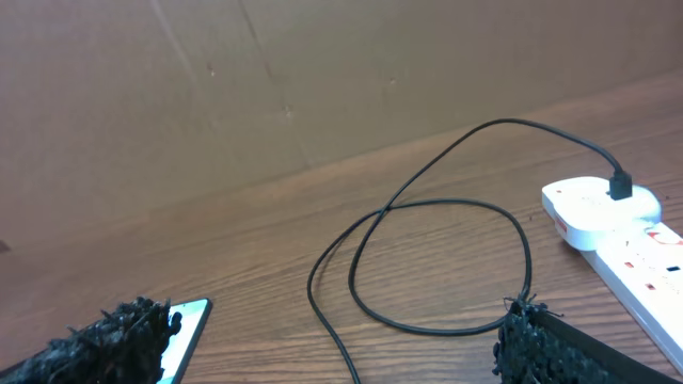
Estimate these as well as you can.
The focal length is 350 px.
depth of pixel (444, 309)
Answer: Its depth is about 32.1 centimetres.
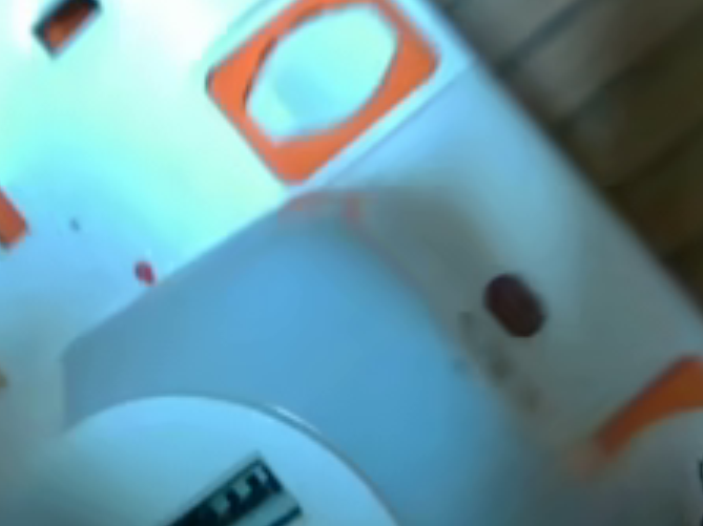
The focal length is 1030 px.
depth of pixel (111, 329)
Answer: Its depth is about 8.7 centimetres.
